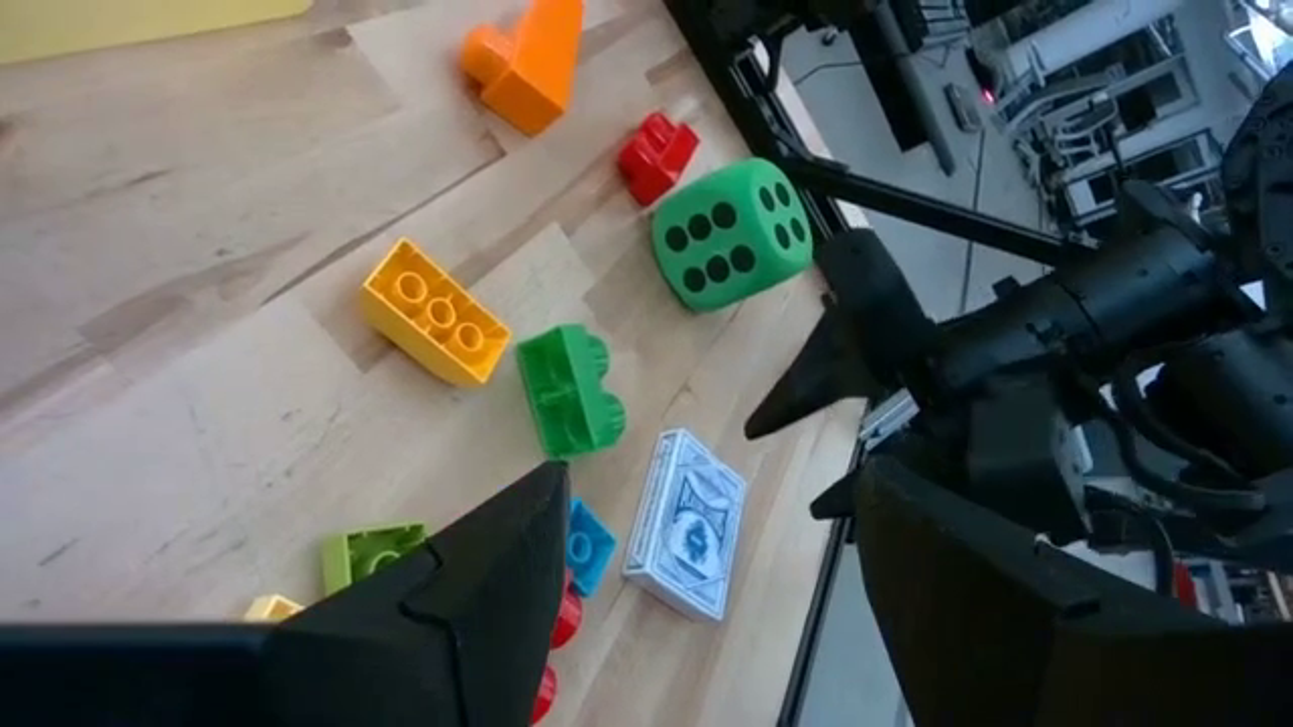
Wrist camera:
**If the yellow block at pixel <433, 314> and the red block at pixel <657, 154> were packed in a box in reverse order from how the photo shows them, which side would the yellow block at pixel <433, 314> be on, left or right?**
right

**After a quarter turn clockwise of the image, which of the yellow block at pixel <433, 314> or the red block at pixel <657, 154> lies closer to the right edge?**
the red block

**Which side edge, right or left, would the yellow block at pixel <433, 314> leave the frame through if it took the shortest horizontal path out?**
left

**To get the orange wedge at pixel <524, 49> sliding toward the green dotted die at pixel <732, 235>, which side of it do I hit, left or right, camera view?**
left

**Rotating the picture 90 degrees counterclockwise, which would sit farther right, the orange wedge at pixel <524, 49> or the green dotted die at pixel <732, 235>?**
the green dotted die

